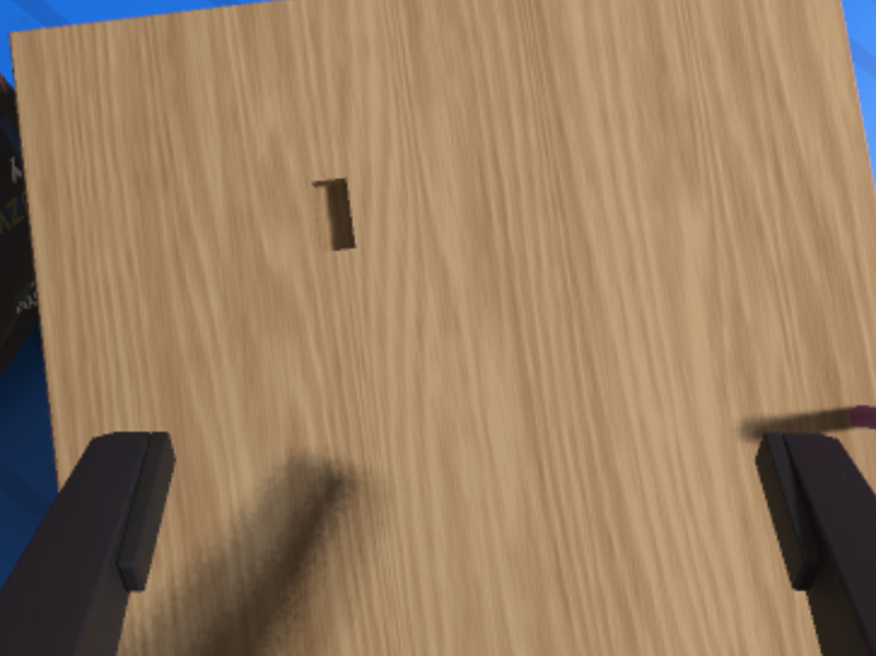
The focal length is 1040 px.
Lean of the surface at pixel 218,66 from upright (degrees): 90°
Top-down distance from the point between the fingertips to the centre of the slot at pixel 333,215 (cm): 5.1 centimeters
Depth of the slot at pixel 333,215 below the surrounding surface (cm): 0.6 centimeters
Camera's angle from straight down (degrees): 4°
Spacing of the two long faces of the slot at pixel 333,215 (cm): 0.8 centimeters
